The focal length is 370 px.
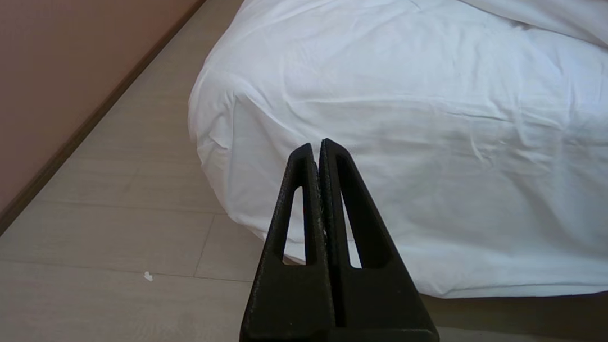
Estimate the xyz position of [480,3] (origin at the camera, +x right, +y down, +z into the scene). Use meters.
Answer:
(0.227, -0.216, 0.478)

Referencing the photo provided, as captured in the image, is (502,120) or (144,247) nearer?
(502,120)

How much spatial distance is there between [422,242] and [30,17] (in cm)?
117.9

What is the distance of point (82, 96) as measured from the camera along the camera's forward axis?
1.206 metres

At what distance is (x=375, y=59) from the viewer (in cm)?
40.6

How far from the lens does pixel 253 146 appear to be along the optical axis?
0.432 meters

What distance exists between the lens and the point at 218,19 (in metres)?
2.045

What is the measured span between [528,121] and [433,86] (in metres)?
0.097

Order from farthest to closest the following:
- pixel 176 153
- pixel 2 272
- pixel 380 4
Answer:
pixel 176 153
pixel 2 272
pixel 380 4

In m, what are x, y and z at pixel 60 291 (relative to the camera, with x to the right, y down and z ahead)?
(-0.555, 0.275, 0.798)

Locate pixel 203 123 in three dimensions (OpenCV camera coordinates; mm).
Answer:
(-122, -57, 435)

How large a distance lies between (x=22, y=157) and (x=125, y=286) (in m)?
0.515

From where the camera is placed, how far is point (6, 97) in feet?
3.011

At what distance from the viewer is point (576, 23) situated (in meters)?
0.404

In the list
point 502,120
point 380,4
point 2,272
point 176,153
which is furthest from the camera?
point 176,153

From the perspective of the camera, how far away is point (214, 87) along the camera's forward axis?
0.418 metres

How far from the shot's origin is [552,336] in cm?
72.4

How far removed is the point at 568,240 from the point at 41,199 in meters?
1.206

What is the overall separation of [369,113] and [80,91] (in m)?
1.177

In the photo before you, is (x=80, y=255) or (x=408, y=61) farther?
(x=80, y=255)

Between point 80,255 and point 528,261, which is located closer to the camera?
point 528,261

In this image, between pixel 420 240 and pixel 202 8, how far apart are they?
2.143 m

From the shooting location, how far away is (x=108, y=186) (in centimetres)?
103.8
